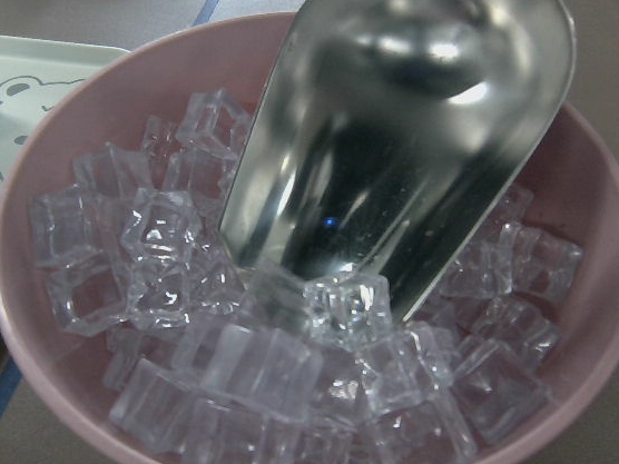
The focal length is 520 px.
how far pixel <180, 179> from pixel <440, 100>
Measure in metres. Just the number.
0.105
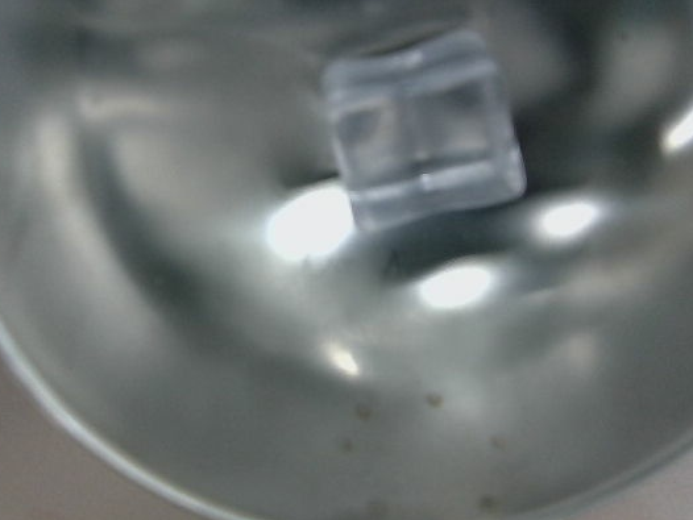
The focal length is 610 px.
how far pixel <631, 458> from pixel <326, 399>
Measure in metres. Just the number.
0.070
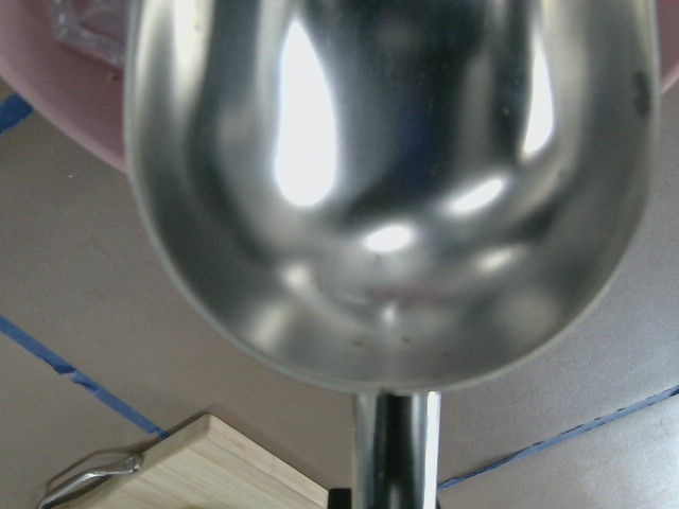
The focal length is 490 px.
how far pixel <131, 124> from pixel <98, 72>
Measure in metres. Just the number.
0.027
